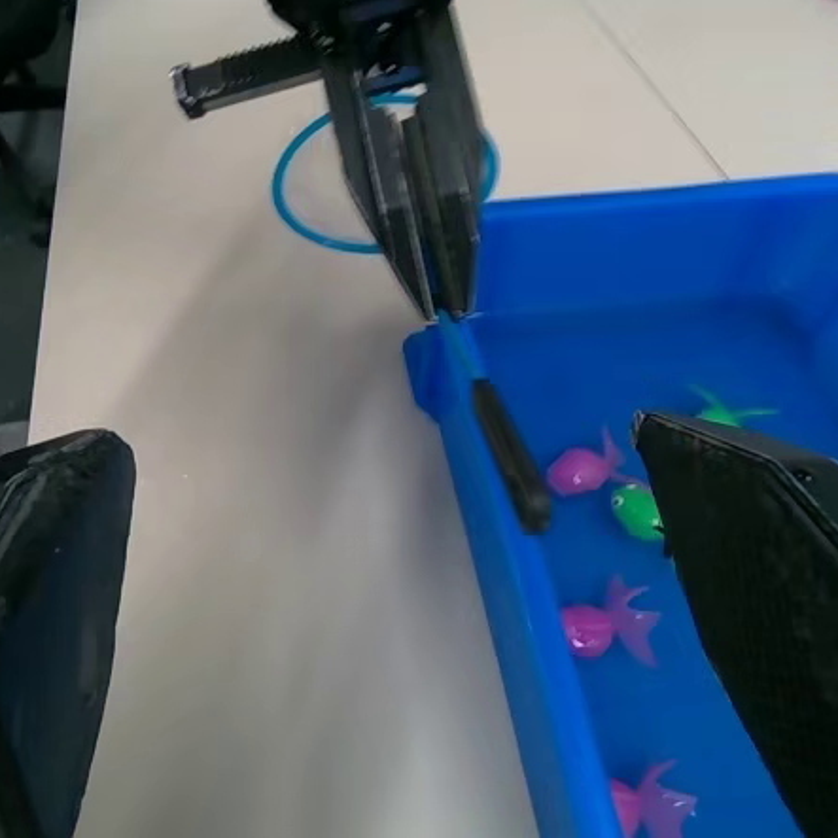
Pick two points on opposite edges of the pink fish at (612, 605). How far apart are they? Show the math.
Physical size: about 2.6 cm
Endpoints: (607, 647), (617, 576)
Apparent size = sqrt((617 - 607)^2 + (647 - 576)^2) = 72 px
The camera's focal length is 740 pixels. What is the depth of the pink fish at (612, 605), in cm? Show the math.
Depth = focal length * physical size / apparent size = 740 * 2.6 / 72 = 26.7 cm
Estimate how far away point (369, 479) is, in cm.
30.6
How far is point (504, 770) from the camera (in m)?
0.234
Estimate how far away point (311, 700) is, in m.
0.253
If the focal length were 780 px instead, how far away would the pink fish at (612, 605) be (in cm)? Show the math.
Depth = focal length * physical size / apparent size = 780 * 2.6 / 72 = 28.2 cm
